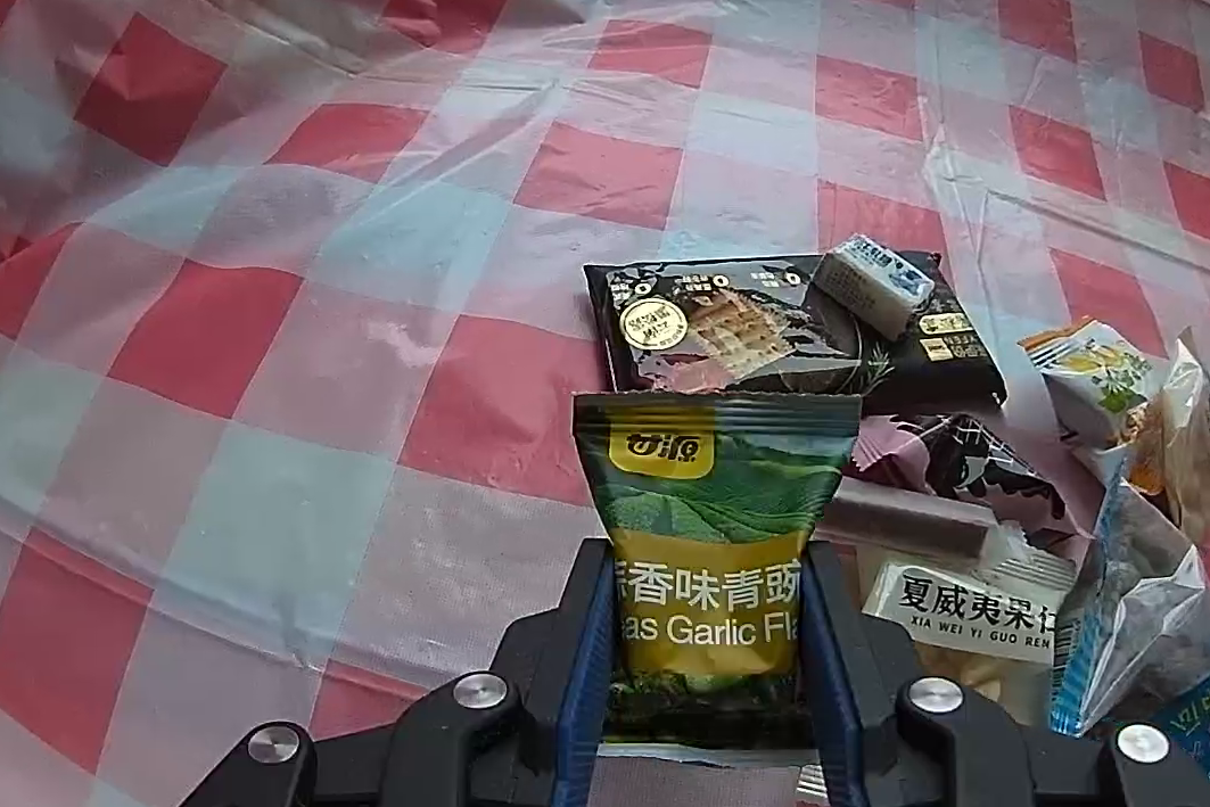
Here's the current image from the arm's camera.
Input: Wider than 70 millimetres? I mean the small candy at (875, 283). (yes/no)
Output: No
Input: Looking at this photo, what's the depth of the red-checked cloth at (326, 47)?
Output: About 273 millimetres
